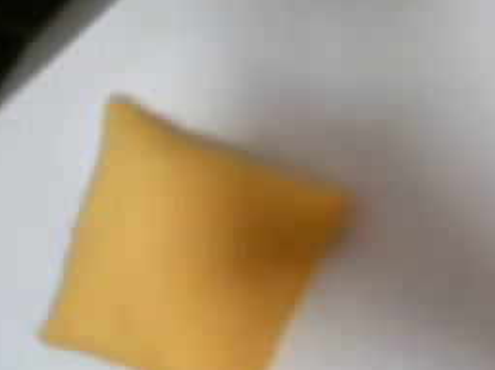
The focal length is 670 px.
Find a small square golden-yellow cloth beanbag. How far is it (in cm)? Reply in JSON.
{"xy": [199, 243], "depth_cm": 20.2}
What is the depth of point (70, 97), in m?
0.228
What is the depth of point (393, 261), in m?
0.192
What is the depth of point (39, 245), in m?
0.239
